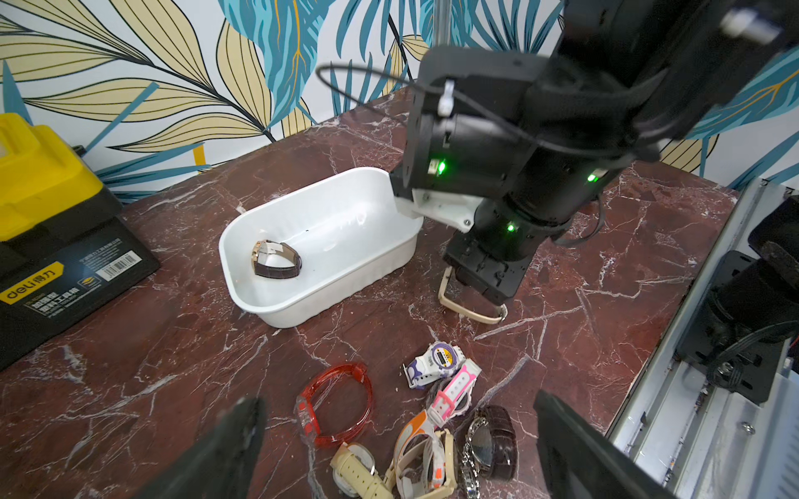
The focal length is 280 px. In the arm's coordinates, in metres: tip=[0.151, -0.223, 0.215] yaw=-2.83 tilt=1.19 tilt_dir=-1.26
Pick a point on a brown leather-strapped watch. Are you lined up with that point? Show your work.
Brown leather-strapped watch: pixel (276, 259)
Where the gripper would land if lowered vertically: (399, 469)
Offset right in the image ≈ -0.164 m
Offset up in the image ≈ 0.215 m
Image right, in the arm's axes = (cos(yaw), sin(yaw)) = (cos(-2.83), sin(-2.83)) = (-0.952, -0.307)
Image up, in the arm's axes = (-sin(yaw), cos(yaw)) = (0.307, -0.952)
Move = offset right * image right + offset up * image up = -0.164 * (-0.952, -0.307) + 0.215 * (0.307, -0.952) = (0.222, -0.154) m
New position = tip + move = (0.151, -0.223) + (0.222, -0.154) = (0.373, -0.377) m
Length of the move = sqrt(0.222^2 + (-0.154)^2) = 0.270 m
Lined up (within 0.02 m)? 0.270 >= 0.02, so no
